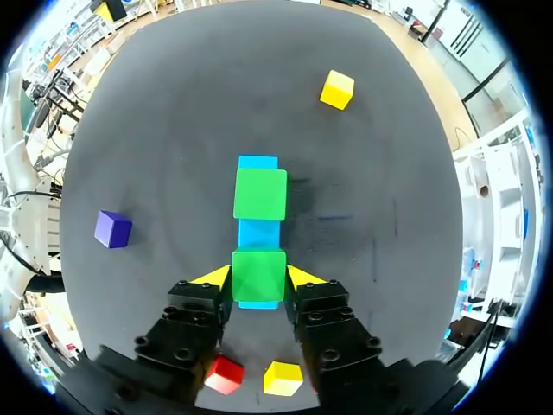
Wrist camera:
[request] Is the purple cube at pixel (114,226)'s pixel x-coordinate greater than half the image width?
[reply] no
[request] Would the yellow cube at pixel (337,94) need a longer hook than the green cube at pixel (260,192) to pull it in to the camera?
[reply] yes
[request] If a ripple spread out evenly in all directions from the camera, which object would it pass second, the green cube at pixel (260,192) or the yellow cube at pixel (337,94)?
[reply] the yellow cube
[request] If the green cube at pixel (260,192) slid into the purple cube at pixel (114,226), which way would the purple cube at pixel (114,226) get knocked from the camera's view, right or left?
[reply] left
